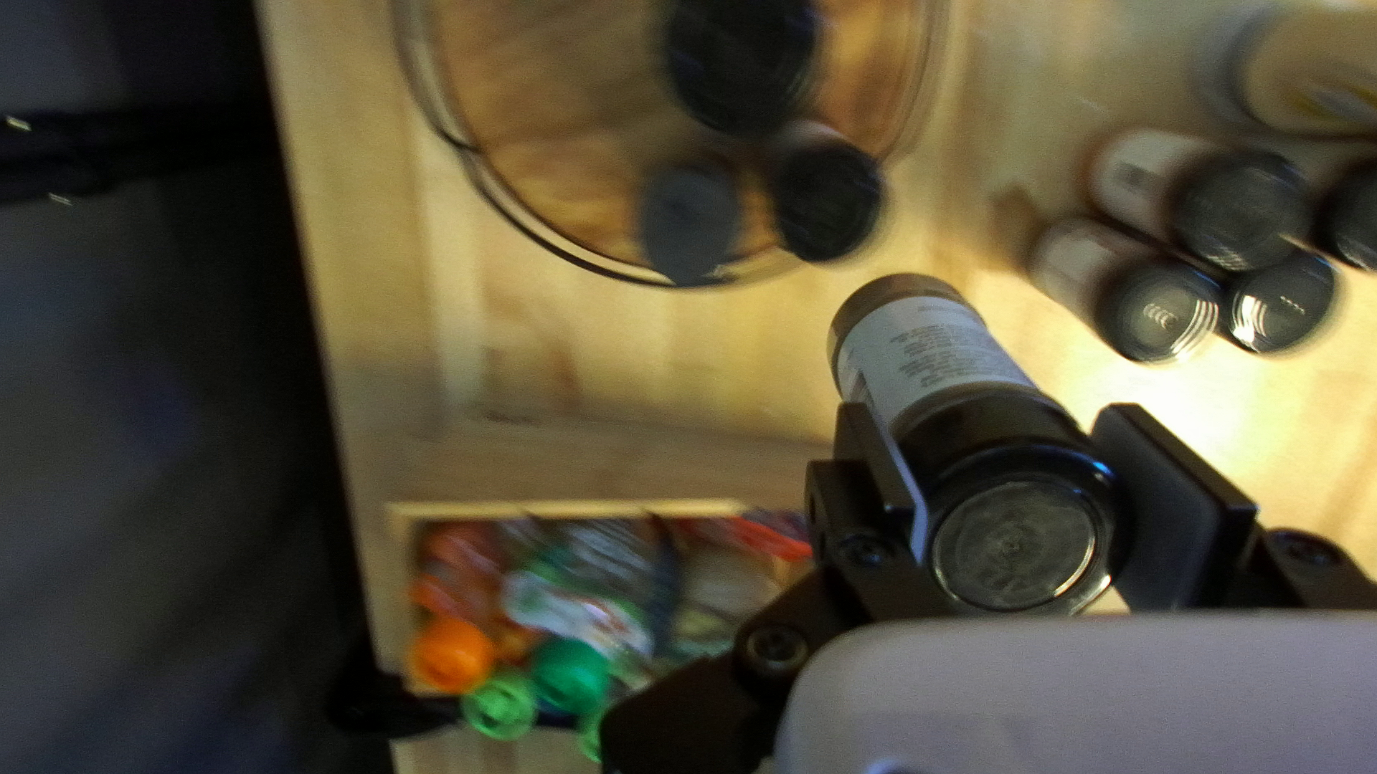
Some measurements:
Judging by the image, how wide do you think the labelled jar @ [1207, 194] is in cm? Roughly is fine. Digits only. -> 5
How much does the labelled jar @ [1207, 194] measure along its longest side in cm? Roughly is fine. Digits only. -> 10
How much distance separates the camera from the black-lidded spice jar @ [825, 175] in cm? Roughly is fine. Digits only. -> 27
